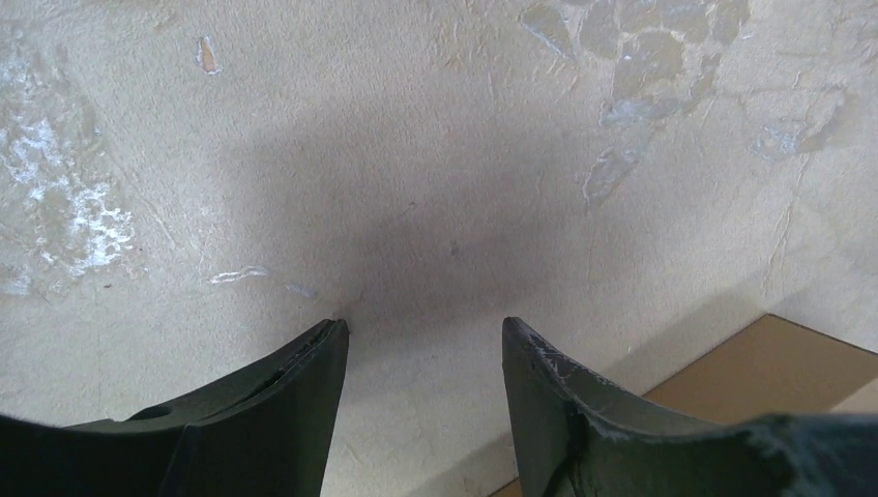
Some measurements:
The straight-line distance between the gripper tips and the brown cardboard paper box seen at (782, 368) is 147 mm.
